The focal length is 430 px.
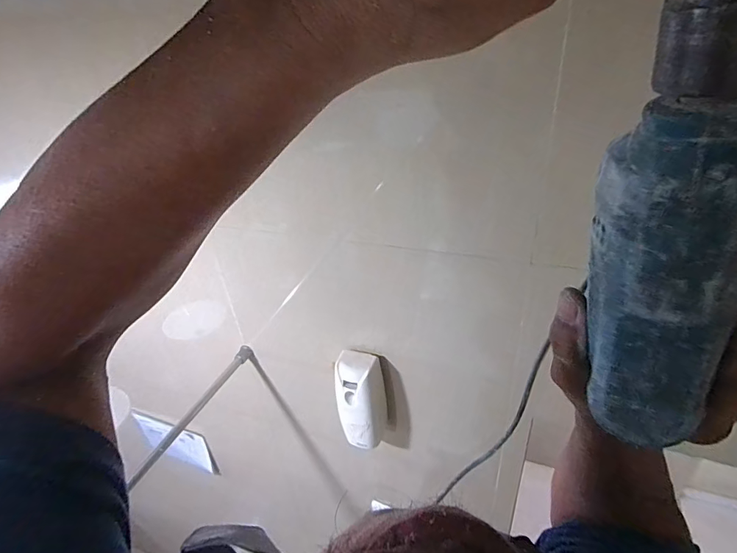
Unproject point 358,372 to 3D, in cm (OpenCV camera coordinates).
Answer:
(-1.9, 18.3, 81.2)

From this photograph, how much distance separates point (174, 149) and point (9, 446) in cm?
14.8

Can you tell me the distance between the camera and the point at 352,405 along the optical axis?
0.84m

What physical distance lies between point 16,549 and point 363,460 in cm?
98.4

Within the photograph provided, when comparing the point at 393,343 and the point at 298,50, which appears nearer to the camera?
the point at 298,50

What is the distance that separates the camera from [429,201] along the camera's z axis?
0.94m

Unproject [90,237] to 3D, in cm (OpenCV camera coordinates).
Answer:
(-11.2, -1.6, 17.2)

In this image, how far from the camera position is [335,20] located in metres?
0.14

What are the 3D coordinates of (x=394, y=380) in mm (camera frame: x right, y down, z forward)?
(54, 213, 872)

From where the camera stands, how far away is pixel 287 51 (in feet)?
0.49

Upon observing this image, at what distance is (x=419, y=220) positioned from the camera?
3.149 feet

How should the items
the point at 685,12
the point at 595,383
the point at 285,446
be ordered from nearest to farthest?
the point at 685,12
the point at 595,383
the point at 285,446

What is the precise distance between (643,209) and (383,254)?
85.4cm

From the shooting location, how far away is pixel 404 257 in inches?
39.02

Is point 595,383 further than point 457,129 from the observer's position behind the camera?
No

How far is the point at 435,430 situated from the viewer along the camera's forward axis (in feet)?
3.34

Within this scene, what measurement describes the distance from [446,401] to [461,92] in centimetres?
67.2

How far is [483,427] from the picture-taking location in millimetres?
939

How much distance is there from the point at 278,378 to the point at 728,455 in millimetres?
881

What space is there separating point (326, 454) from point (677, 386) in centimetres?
103.4

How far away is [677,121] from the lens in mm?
138

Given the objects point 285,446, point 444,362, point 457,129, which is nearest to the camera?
point 457,129
